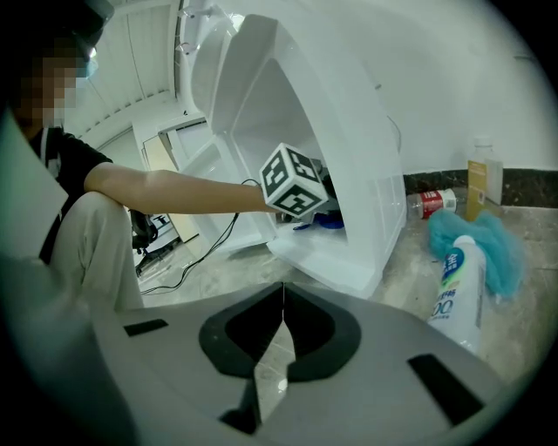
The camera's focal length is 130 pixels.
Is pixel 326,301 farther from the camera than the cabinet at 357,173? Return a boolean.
false
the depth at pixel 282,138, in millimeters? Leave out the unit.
338
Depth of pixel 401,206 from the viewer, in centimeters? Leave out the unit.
22.3
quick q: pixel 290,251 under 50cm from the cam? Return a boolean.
true
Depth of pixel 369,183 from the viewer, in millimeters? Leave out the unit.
130
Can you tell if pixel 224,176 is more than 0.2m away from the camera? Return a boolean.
true
